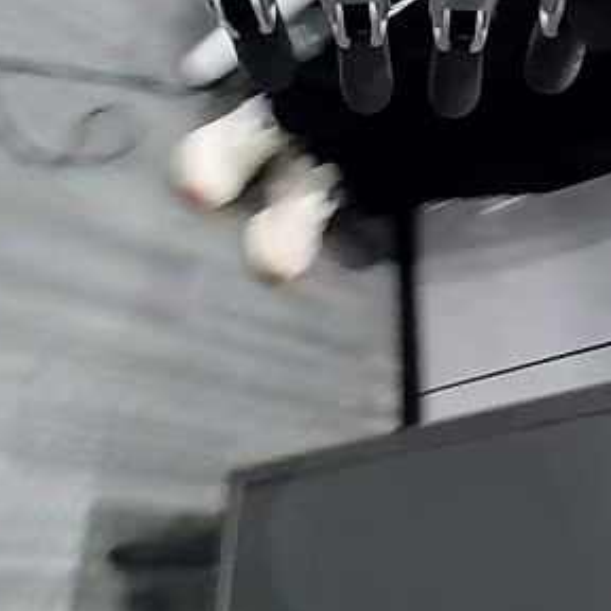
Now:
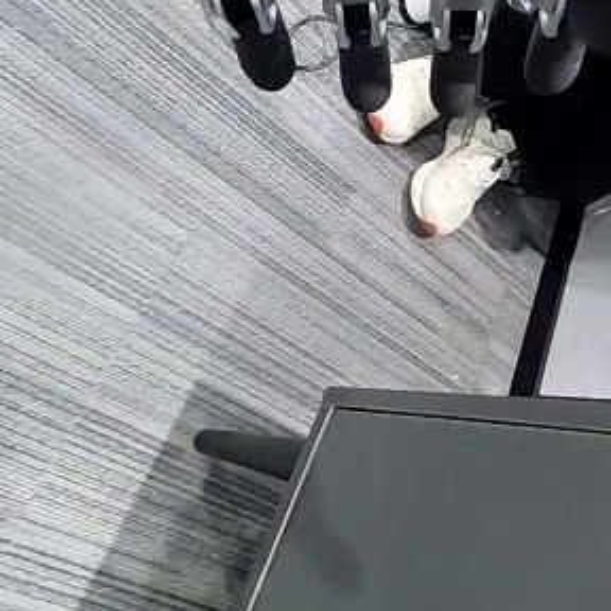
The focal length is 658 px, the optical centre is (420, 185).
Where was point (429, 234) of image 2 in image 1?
[283, 279]
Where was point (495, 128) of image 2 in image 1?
[320, 162]
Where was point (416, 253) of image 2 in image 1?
[276, 300]
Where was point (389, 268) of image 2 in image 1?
[255, 322]
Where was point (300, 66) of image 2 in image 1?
[108, 157]
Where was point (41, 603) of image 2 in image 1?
out of view
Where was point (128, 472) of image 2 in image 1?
out of view
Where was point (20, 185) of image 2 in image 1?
out of view
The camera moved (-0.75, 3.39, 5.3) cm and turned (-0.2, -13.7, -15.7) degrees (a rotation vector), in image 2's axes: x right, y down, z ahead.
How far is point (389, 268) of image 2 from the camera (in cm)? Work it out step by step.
Same point in image 1: (255, 322)
Lens distortion: small
Without the rotation = (255, 322) rotated by (0.2, 13.7, 15.7) degrees = (385, 288)
Disparity in y = 288 − 268 = 20 px
Pixels from centre = 288 − 185 = 103 px
Depth = (focal length × move down − pixels from centre × move ahead) ÷ disparity = (658 × 3.39 − 103 × 5.3) ÷ 20 = (2230.62 − 545.9) ÷ 20 = 1684.72 ÷ 20 = 84.2 cm
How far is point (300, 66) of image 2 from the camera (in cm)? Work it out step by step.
Same point in image 1: (108, 157)
Lens distortion: small
Without the rotation = (108, 157) rotated by (0.2, 13.7, 15.7) degrees = (300, 100)
Disparity in y = 100 − 66 = 34 px
Pixels from centre = 100 − 185 = -85 px
Depth = (focal length × move down − pixels from centre × move ahead) ÷ disparity = (658 × 3.39 − (-85) × 5.3) ÷ 34 = (2230.62 − (-450.5)) ÷ 34 = 2681.12 ÷ 34 = 78.9 cm
